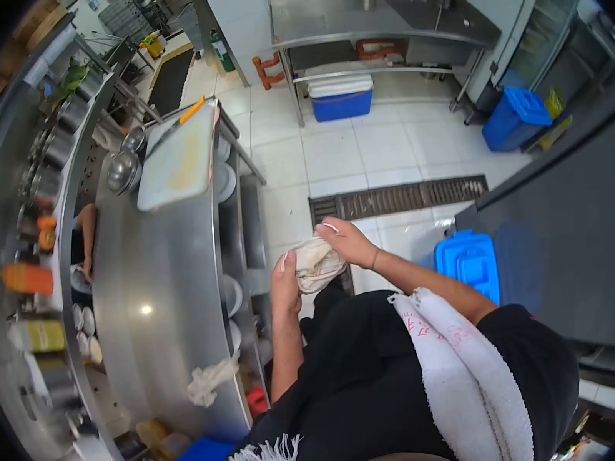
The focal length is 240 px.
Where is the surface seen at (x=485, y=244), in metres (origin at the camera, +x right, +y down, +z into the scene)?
(0.780, 0.059, 0.822)

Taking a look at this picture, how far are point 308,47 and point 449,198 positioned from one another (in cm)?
157.7

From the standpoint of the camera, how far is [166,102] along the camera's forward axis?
78.65 inches

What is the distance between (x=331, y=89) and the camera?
1.314m

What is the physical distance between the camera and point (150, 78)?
7.233 ft

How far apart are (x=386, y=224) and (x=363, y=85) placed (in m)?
0.929

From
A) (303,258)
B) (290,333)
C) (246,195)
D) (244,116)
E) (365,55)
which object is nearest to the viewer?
(290,333)

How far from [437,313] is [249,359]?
3.048 feet

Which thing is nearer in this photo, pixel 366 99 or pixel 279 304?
pixel 279 304

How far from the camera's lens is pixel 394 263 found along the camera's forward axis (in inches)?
17.00

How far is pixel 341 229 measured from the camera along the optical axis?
1.580ft

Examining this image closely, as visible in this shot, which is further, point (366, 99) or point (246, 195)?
point (366, 99)

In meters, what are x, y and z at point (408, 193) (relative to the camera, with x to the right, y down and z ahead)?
(0.686, -0.255, 1.496)

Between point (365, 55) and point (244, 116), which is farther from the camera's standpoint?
point (244, 116)

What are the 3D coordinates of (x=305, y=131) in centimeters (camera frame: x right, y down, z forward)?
(-1.9, -75.8, 170.0)

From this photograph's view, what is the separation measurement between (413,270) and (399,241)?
107.5 centimetres

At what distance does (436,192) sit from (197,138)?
1.503m

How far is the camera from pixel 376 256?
444 millimetres

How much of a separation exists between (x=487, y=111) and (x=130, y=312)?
8.371 feet

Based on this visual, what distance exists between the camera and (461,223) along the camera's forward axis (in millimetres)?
1099

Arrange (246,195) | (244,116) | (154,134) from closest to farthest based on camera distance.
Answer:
(154,134) → (246,195) → (244,116)

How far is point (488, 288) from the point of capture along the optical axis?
30.19 inches

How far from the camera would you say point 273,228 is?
1546 millimetres
